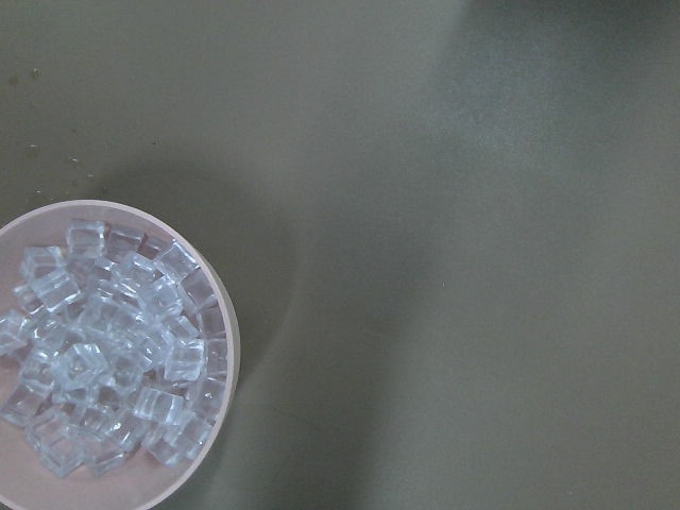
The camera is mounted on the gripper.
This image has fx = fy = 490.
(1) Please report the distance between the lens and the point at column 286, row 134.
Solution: 39.8 cm
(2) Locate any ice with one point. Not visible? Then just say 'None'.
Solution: column 107, row 362
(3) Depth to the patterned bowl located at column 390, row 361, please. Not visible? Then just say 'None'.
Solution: None
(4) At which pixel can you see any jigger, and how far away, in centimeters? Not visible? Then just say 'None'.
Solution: None
